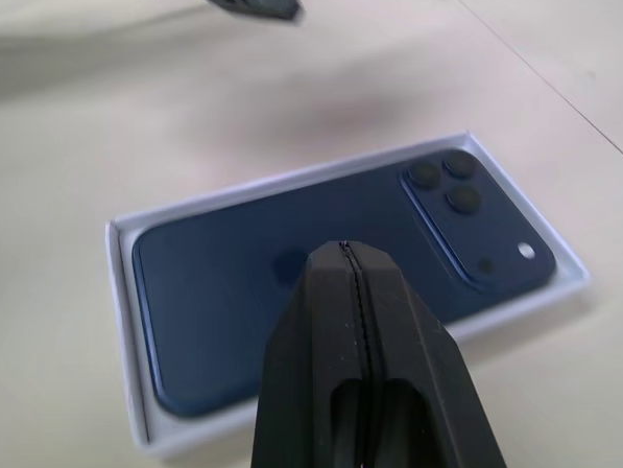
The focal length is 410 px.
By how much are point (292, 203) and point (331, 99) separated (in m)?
0.094

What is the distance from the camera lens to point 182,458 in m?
0.136

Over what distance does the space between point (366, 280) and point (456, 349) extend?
0.060 ft

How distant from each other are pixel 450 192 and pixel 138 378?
150 millimetres

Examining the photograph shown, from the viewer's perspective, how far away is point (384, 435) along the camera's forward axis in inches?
2.40

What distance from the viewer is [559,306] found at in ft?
0.561

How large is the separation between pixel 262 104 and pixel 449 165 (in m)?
0.115

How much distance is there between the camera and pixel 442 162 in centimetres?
19.8

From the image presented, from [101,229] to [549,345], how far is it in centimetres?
19.8

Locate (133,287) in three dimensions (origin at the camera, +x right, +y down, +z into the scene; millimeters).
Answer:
(-72, 22, 164)

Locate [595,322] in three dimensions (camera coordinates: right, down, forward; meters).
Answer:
(0.116, 0.036, 0.168)

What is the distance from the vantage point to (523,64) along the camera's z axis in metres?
0.274

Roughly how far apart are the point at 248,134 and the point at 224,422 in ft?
0.487

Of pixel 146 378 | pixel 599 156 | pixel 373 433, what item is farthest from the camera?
pixel 599 156

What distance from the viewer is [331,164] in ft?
0.683

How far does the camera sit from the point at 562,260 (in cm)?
18.2

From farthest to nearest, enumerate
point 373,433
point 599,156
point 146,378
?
point 599,156 → point 146,378 → point 373,433

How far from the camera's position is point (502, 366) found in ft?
0.514

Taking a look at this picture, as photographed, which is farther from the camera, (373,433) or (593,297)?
(593,297)

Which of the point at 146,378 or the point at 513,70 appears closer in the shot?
the point at 146,378

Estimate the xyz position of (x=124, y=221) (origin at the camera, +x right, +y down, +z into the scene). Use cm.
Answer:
(-8.3, -0.5, 18.0)

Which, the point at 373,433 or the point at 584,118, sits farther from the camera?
the point at 584,118

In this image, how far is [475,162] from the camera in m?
0.199
